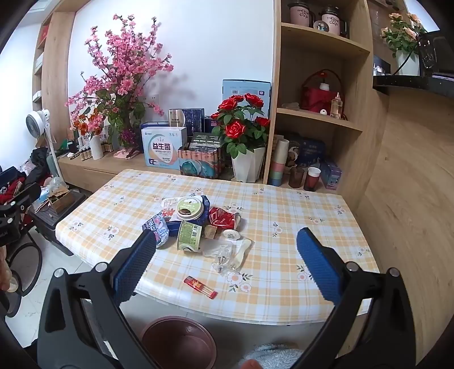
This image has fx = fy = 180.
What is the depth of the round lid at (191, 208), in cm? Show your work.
Real size ≈ 8.5 cm
Opposite edges: (176, 208), (203, 208)
Size in pixels = 203 - 176 = 27 px
Distance = focal length · real size / size in pixels = 180 · 8.5 / 27 = 56.7 cm
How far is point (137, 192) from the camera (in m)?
0.710
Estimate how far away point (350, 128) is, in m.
0.682
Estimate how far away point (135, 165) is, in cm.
103.9
